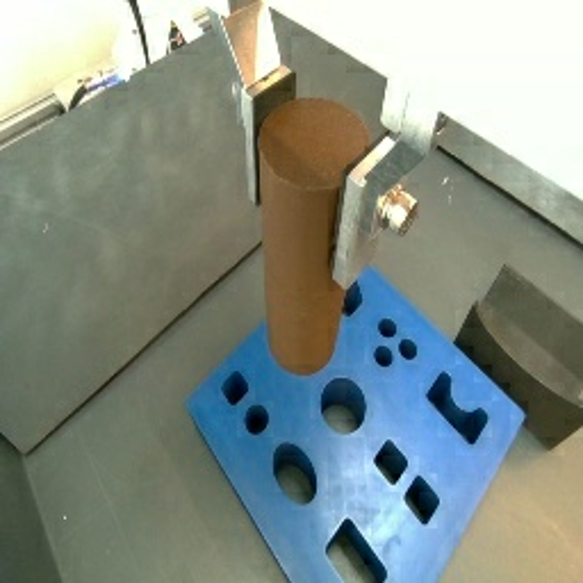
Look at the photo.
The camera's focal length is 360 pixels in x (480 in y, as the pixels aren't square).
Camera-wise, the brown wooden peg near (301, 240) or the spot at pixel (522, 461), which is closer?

Should be the brown wooden peg near (301, 240).

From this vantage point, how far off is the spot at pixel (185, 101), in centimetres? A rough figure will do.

Roughly 43 centimetres.

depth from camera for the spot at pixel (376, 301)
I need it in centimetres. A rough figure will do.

39 centimetres from the camera.

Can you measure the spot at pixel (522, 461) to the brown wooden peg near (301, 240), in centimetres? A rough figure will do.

It comes to 35 centimetres.

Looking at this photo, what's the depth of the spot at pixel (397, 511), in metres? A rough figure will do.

It's roughly 0.29 metres from the lens.

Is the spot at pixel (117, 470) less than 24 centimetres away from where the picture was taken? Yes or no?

no

